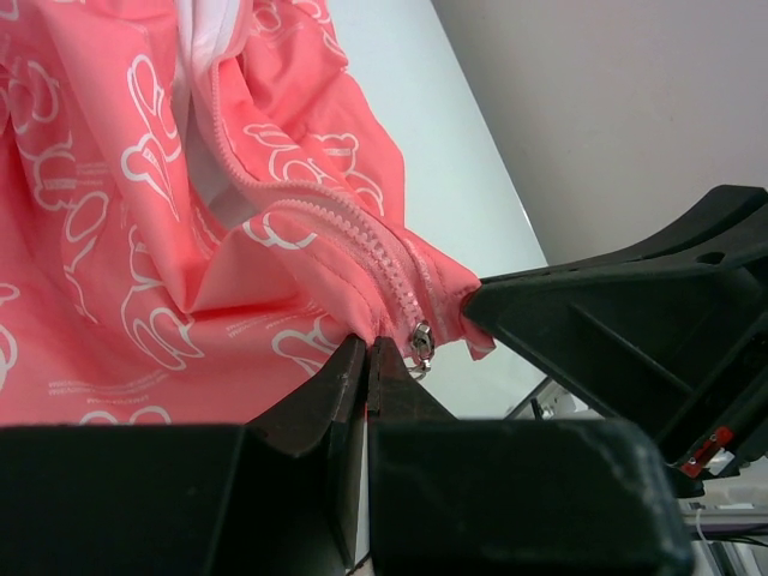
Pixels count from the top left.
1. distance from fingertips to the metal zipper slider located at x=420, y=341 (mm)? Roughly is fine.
Approx. 18 mm
